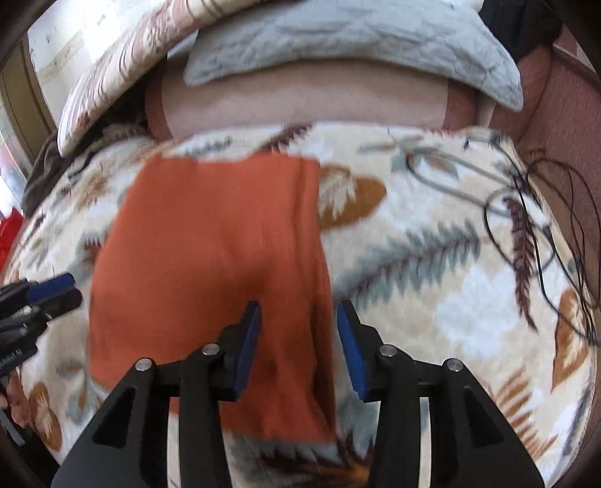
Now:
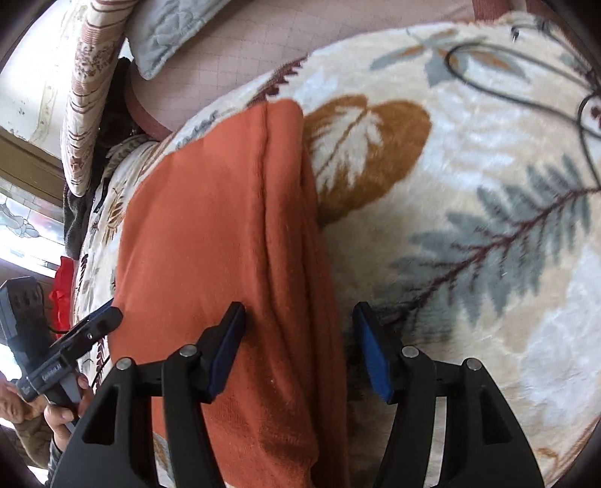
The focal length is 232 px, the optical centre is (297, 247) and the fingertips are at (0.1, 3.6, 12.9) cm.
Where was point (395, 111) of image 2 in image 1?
[366, 183]
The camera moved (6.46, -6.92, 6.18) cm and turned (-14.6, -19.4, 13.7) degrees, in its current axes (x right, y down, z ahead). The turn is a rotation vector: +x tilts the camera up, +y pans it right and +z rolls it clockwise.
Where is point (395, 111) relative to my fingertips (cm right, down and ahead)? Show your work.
In image 1: (366, 183)
Lens distortion: too large to triangulate
Depth ≈ 13.9 cm
Right of the camera ≈ 7.2 cm
Down from the camera ≈ -10.1 cm
From the fingertips = (right, down, depth) − fingertips = (7.2, -10.1, 13.9) − (0.1, 3.6, 12.9) = (7.1, -13.7, 1.0) cm
Between the fingers? no
